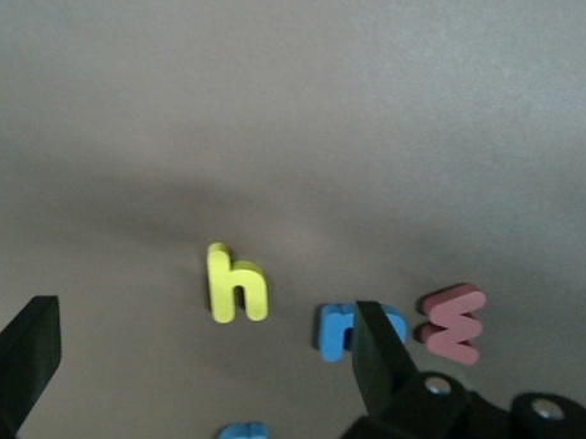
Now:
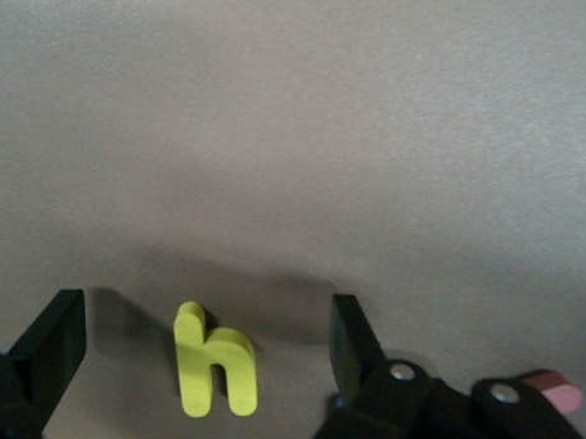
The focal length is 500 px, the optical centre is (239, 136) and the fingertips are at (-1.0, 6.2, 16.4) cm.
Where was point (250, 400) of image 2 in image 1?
[262, 309]
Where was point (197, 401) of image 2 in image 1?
[224, 312]
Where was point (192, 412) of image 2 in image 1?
[220, 320]
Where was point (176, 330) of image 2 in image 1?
[209, 263]
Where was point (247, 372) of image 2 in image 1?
[261, 291]
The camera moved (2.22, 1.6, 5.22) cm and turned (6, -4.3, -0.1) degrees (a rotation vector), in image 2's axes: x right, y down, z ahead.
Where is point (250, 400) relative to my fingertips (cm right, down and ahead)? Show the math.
Same point in image 1: (262, 309)
Lens distortion: small
Without the rotation = (262, 309) rotated by (-6, 4.3, 0.1) degrees = (301, 372)
Parallax in x = 301 - 250 = 51 px
Pixels from centre = 301 - 239 = 62 px
Depth = (focal length · move right - pixels from centre · move ahead) / parallax = (500 · 2.22 - 62 · 5.22) / 51 = (1110 - 323.64) / 51 = 786.36 / 51 = 15.4 cm
Right of the camera = (x - centre x) · depth / focal length = (250 - 239) · 15.4 / 500 = 0.3 cm
Down from the camera = (y - centre y) · depth / focal length = (400 - 136) · 15.4 / 500 = 8.1 cm
Offset = (right, down, depth) - fingertips = (0.3, 8.1, 15.4) - (-1.0, 6.2, 16.4) = (1.3, 1.9, -1.0) cm
Between the fingers? no
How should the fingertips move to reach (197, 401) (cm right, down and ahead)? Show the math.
Same point in image 1: (224, 312)
Lens distortion: small
Without the rotation = (224, 312) rotated by (-6, 4.3, 0.1) degrees = (261, 373)
Parallax in x = 261 - 197 = 64 px
Pixels from centre = 261 - 239 = 22 px
Depth = (focal length · move right - pixels from centre · move ahead) / parallax = (500 · 2.22 - 22 · 5.22) / 64 = (1110 - 114.84) / 64 = 995.16 / 64 = 15.5 cm
Right of the camera = (x - centre x) · depth / focal length = (197 - 239) · 15.5 / 500 = -1.3 cm
Down from the camera = (y - centre y) · depth / focal length = (401 - 136) · 15.5 / 500 = 8.2 cm
Offset = (right, down, depth) - fingertips = (-1.3, 8.2, 15.5) - (-1.0, 6.2, 16.4) = (-0.3, 2.0, -0.9) cm
Between the fingers? no
